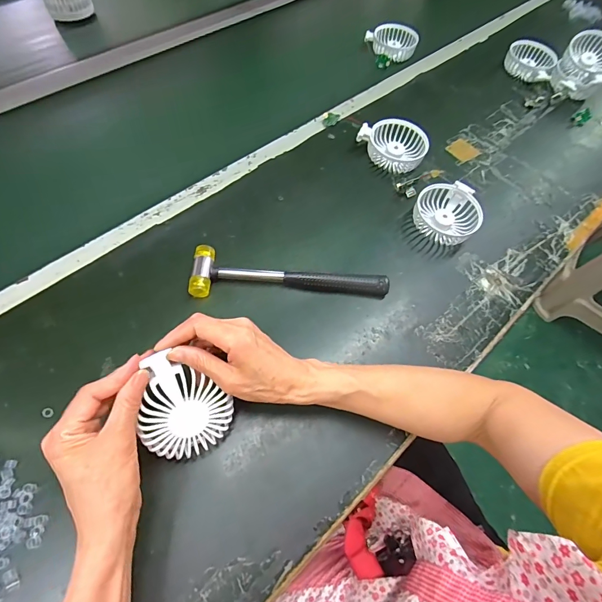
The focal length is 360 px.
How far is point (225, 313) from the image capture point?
0.435 meters

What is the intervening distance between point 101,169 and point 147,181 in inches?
3.89

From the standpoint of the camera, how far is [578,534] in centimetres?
22.5

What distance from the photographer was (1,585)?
0.300 metres

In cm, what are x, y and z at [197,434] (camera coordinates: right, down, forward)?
(-9.4, 12.1, 32.9)

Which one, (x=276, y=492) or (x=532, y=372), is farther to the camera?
(x=532, y=372)

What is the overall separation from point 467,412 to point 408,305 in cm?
15.9

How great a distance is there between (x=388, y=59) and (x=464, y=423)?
713mm

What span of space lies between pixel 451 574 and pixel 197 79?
990 millimetres

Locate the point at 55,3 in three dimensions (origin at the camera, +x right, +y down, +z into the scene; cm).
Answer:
(-48.8, -59.1, 72.4)

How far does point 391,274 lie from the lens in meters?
0.477

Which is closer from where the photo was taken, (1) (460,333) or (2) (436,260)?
(1) (460,333)

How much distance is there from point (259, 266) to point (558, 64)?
715 millimetres

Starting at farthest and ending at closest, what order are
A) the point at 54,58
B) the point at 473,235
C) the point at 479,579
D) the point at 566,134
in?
the point at 54,58
the point at 566,134
the point at 473,235
the point at 479,579

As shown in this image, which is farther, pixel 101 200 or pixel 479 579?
pixel 101 200

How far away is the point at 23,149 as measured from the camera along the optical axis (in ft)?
2.435

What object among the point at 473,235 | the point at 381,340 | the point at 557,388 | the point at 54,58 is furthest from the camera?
the point at 557,388

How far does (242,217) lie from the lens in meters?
0.496

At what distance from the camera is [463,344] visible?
1.447 ft

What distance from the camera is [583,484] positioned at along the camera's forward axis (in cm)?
22.7

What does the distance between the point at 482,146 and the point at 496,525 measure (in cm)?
57.9

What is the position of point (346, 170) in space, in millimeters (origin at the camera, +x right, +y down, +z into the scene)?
(69, -200, 557)

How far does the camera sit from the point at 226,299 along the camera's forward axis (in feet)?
1.444
